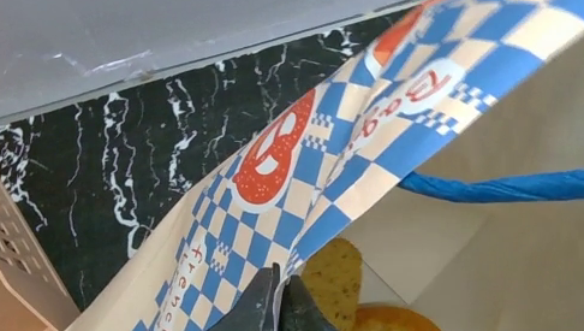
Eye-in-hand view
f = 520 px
From the viewpoint, the spot at pixel [220, 13] is farther than the spot at pixel [462, 281] by approximately 4.8in.
The spot at pixel [112, 37] has a depth from the camera of 18.9in.
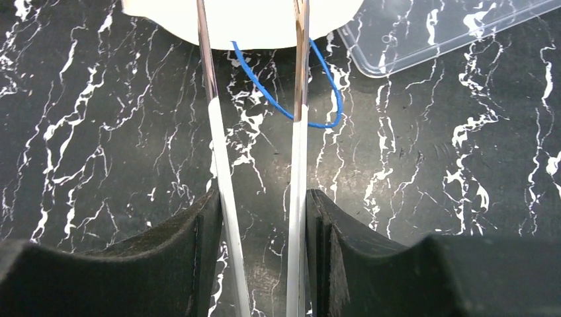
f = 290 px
The spot at pixel [373, 85] has a depth from the camera of 13.9in.
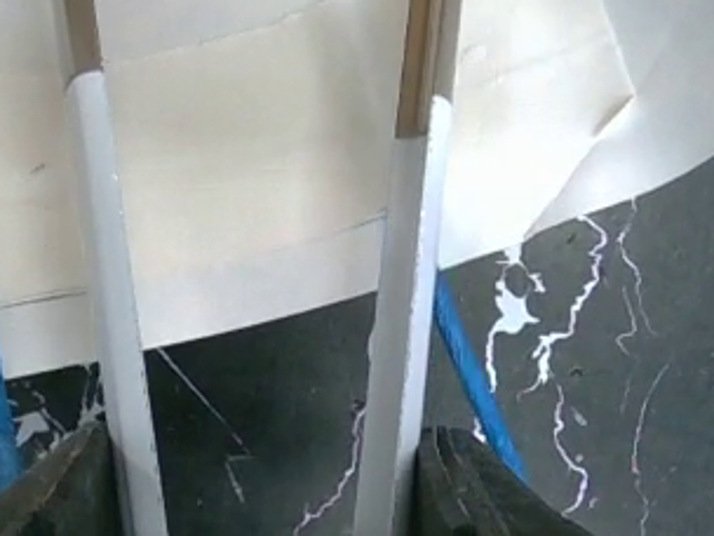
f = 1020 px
The spot at pixel [283, 372] has a depth from the camera of 8.8in.
